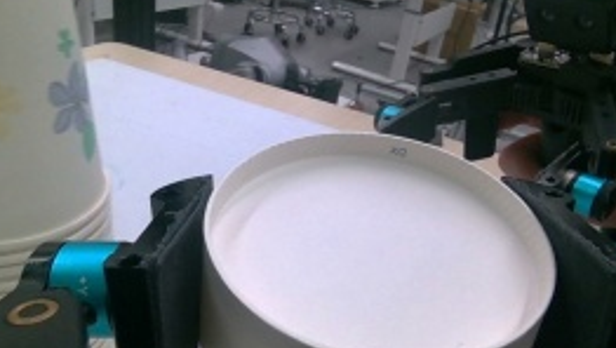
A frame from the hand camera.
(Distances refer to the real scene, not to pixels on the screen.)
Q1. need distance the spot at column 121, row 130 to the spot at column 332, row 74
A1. My estimate is 239.2 centimetres.

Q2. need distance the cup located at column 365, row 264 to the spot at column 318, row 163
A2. My estimate is 2.9 centimetres.

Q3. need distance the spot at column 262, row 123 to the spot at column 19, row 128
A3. My estimate is 36.6 centimetres.

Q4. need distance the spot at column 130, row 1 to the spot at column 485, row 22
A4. My estimate is 113.9 centimetres.

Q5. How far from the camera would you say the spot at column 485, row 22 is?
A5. Somewhere near 175.7 centimetres.

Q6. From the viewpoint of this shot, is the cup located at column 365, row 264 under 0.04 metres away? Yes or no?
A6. No

